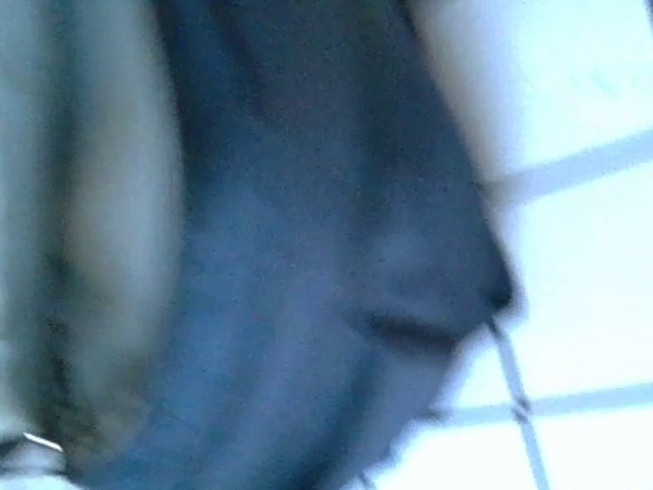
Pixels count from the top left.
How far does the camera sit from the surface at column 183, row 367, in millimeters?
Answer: 237 mm
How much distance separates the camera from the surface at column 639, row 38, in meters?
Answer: 0.252 m
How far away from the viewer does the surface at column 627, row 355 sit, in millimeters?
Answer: 264 mm
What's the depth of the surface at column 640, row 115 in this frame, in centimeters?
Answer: 25.4 cm
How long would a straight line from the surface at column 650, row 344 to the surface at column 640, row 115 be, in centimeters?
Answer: 9.4 cm
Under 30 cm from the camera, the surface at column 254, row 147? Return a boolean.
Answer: true
